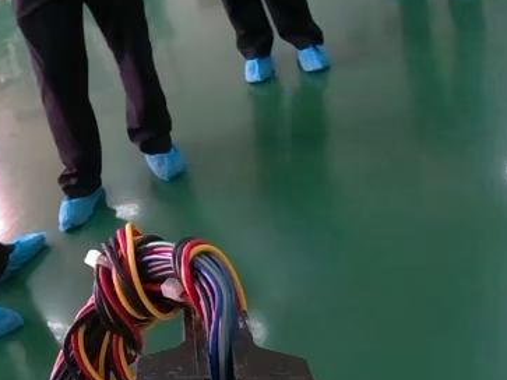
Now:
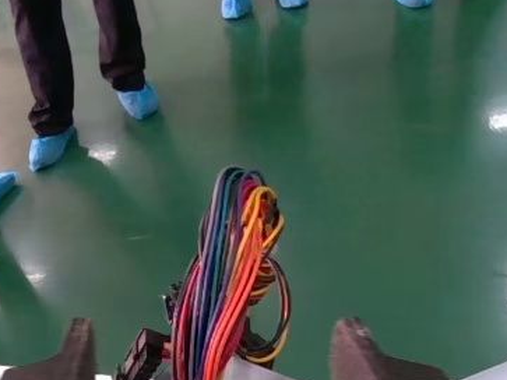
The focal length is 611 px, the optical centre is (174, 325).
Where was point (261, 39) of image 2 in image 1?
[284, 102]
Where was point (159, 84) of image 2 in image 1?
[186, 145]
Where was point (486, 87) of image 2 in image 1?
[506, 145]
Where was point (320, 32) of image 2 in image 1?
[342, 94]
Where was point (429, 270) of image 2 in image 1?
[462, 330]
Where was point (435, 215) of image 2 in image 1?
[465, 275]
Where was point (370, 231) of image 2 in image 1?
[400, 290]
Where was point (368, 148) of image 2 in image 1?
[394, 207]
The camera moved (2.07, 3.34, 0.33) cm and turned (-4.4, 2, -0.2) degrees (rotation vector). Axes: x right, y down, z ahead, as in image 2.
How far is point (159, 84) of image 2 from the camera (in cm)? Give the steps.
Match in image 1: (186, 145)
Lens distortion: small
With the camera's turn undone = (186, 145) rotated by (4.4, -2, 0.2) degrees = (165, 93)
Disparity in y = 93 - 84 = 9 px, too small to triangulate
Depth by eye ~ 231.1 cm
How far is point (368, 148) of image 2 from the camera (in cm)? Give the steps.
Match in image 1: (394, 207)
Lens distortion: small
With the camera's turn undone = (394, 207) rotated by (4.4, -2, 0.2) degrees = (374, 160)
Disparity in y = 160 - 148 = 12 px
Pixels from centre = 160 - 325 = -165 px
Depth = (focal length * move down - pixels from centre * move ahead) / disparity = (611 * 3.34 - (-165) * 0.33) / 12 = (2040.74 - (-54.45)) / 12 = 2095.19 / 12 = 174.6 cm
